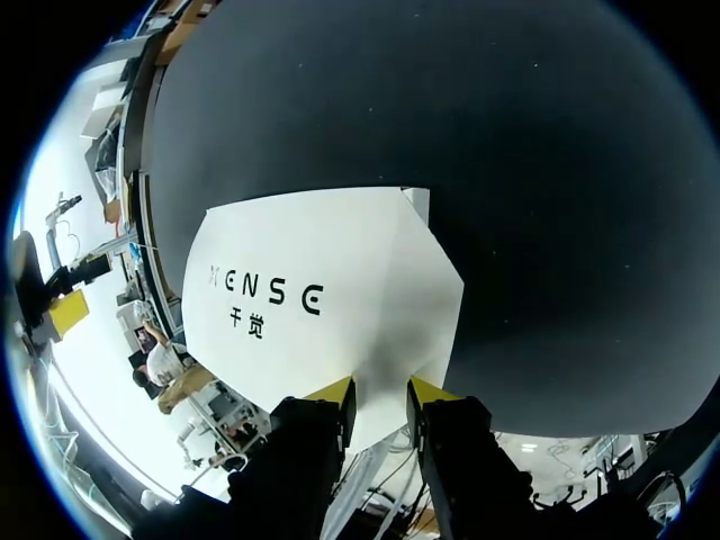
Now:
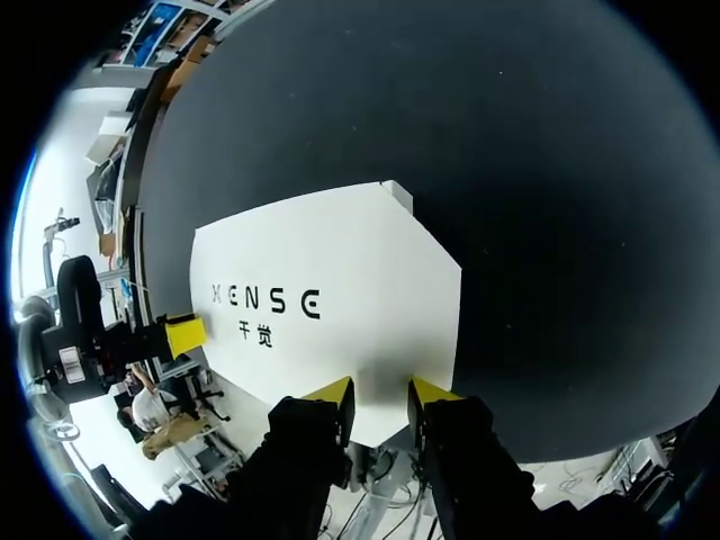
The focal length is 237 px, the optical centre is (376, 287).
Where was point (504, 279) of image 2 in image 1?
[507, 284]
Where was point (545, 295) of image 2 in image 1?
[543, 303]
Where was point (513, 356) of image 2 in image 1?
[507, 350]
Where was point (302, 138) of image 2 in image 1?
[308, 120]
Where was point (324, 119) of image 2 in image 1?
[332, 100]
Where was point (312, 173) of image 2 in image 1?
[321, 160]
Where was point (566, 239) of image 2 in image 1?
[573, 254]
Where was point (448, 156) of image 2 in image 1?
[465, 156]
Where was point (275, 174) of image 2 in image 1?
[282, 157]
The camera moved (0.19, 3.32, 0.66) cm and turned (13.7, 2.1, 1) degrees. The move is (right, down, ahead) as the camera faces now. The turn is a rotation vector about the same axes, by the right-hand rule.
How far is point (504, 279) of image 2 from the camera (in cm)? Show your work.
In image 1: (507, 284)
Lens distortion: too large to triangulate
Estimated depth ~ 12.4 cm
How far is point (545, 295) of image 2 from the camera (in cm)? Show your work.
In image 1: (543, 303)
Lens distortion: too large to triangulate
Estimated depth ~ 11.5 cm
